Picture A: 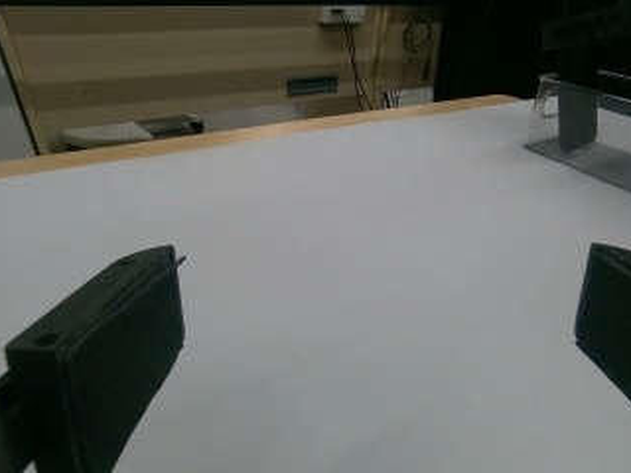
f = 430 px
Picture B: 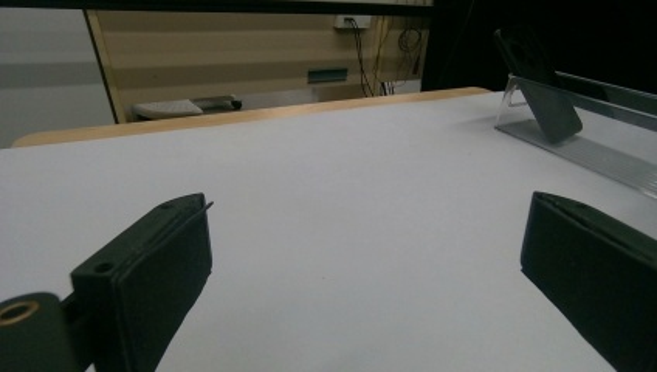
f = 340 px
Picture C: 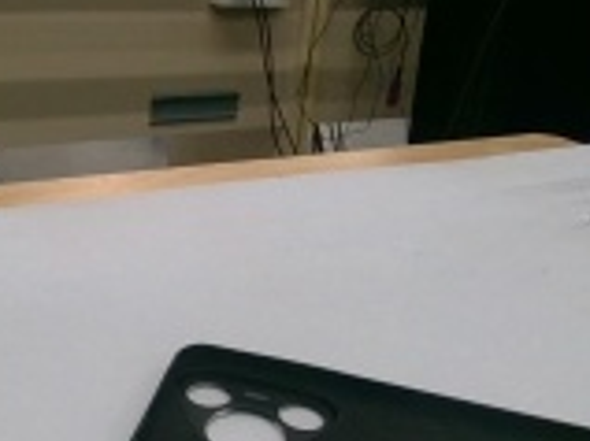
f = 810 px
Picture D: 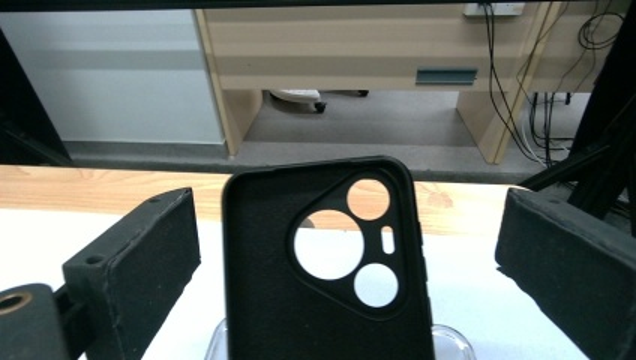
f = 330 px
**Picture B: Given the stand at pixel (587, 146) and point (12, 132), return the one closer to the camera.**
The stand at pixel (587, 146) sits closer.

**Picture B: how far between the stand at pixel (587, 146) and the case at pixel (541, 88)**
8.5 centimeters

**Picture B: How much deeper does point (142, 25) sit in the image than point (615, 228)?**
Something like 109.6 centimeters.

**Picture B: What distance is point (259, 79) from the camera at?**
Maybe 147.1 centimeters.

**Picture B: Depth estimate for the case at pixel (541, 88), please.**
Depth: 39.9 centimeters.

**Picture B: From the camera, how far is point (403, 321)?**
19.0 centimeters, roughly.

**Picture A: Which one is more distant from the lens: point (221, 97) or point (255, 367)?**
The farther one is point (221, 97).

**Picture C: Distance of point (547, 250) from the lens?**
That's 50.1 centimeters.

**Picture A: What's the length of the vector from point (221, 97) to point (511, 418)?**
About 145.1 centimeters apart.

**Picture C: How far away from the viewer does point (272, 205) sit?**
That's 51.7 centimeters.

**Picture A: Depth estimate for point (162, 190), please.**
It's about 34.7 centimeters away.

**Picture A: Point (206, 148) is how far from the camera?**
The camera is 42.0 centimeters from point (206, 148).

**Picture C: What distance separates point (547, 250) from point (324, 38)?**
It's about 141.0 centimeters.

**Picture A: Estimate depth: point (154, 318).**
The depth is 8.3 centimeters.

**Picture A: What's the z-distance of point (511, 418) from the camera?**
It's roughly 17.6 centimeters from the lens.

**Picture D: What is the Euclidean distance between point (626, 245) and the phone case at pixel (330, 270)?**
Estimated: 19.2 centimeters.

